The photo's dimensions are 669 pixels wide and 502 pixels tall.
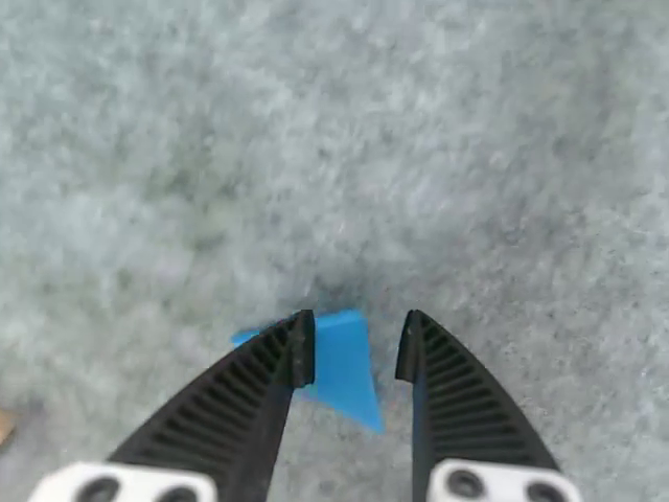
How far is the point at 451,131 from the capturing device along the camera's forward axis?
0.426ft

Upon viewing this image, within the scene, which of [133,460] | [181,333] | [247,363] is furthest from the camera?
[181,333]

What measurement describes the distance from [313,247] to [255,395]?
4.5 cm

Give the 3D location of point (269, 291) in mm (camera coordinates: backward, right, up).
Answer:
(-129, -16, -13)

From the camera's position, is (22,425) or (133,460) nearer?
(133,460)

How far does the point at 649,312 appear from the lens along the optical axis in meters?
0.152

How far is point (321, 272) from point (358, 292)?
12 millimetres

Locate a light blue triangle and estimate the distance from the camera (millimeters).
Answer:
(344, 362), 131 millimeters

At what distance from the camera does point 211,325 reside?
0.127 metres

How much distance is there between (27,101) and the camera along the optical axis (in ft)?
0.359

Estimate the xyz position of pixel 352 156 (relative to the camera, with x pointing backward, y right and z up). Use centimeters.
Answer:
(-12.6, 0.6, 2.3)

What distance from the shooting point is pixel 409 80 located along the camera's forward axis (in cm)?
12.5

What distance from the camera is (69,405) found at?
0.125m

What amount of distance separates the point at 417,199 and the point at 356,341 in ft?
0.140

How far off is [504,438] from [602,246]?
8.7cm

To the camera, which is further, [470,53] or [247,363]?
[470,53]

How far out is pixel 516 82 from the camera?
0.428 feet

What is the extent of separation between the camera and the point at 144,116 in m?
0.115
